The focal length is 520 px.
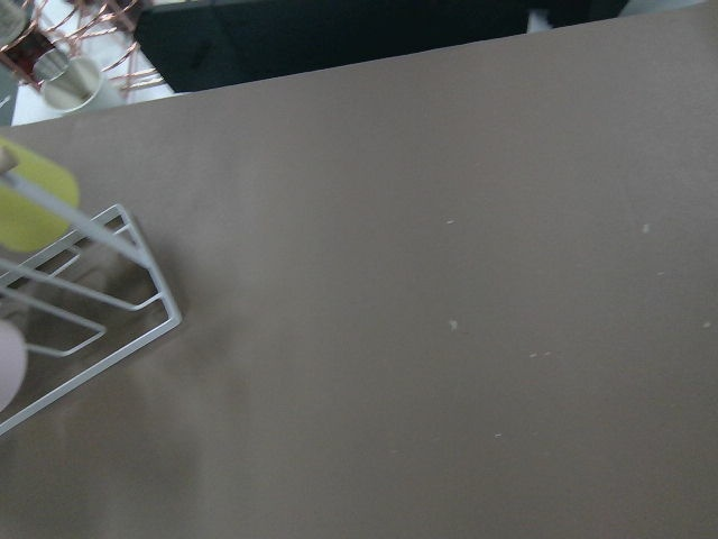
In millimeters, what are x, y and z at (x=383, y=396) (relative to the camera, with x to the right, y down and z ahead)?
(18, 93, 391)

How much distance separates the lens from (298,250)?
1.457 ft

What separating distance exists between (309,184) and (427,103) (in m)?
0.129

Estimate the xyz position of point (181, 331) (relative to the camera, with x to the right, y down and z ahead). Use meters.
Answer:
(-0.150, 0.050, 0.439)

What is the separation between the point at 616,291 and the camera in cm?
38.6

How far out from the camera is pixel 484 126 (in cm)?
45.2

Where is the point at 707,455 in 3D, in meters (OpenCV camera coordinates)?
(0.229, 0.120, 0.341)

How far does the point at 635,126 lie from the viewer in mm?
427

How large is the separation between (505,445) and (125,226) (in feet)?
1.209

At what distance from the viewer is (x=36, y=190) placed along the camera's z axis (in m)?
0.339

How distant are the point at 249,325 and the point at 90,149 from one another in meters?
0.262

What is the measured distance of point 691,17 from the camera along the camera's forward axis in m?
0.451

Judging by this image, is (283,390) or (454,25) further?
(454,25)

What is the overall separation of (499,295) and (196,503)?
277 mm

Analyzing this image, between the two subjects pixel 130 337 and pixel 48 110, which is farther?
pixel 48 110

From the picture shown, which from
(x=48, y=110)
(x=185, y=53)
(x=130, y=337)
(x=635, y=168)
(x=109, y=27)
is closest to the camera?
(x=635, y=168)

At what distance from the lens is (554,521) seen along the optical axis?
34.5cm

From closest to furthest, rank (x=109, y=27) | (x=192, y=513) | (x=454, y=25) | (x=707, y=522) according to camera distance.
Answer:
(x=707, y=522) < (x=192, y=513) < (x=454, y=25) < (x=109, y=27)

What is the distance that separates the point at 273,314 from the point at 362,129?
7.30 inches

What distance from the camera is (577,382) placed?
37.0 centimetres

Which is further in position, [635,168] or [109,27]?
[109,27]

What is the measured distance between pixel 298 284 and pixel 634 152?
0.292 meters

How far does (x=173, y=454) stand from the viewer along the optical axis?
1.330 feet
